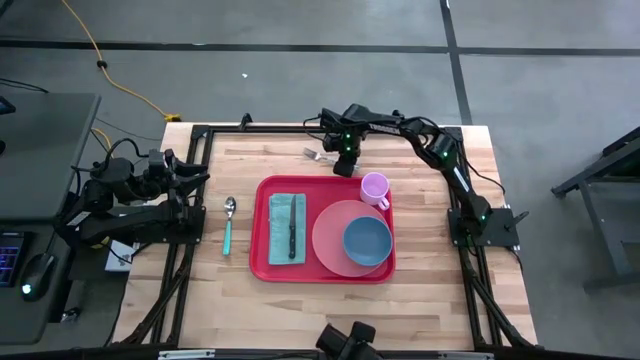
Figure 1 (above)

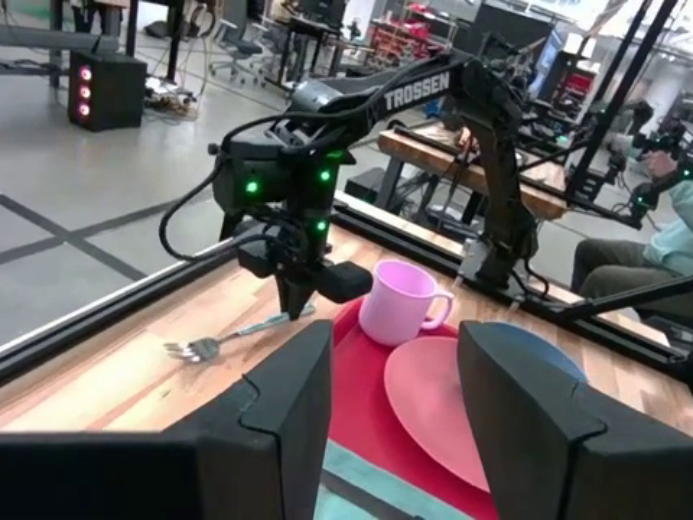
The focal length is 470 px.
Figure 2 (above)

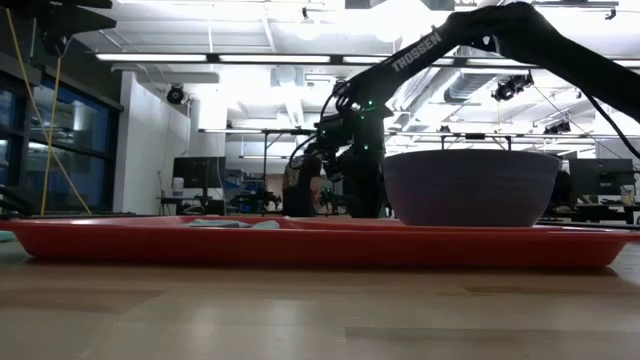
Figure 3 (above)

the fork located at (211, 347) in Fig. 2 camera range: 1.7 feet
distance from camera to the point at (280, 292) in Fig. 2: 1.9 feet
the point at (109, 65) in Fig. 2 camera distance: 10.2 feet
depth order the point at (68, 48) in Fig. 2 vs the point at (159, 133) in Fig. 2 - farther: The point at (159, 133) in Fig. 2
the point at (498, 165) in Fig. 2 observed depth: 2.2 feet
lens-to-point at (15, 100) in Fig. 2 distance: 10.8 feet
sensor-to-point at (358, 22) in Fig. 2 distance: 17.4 feet
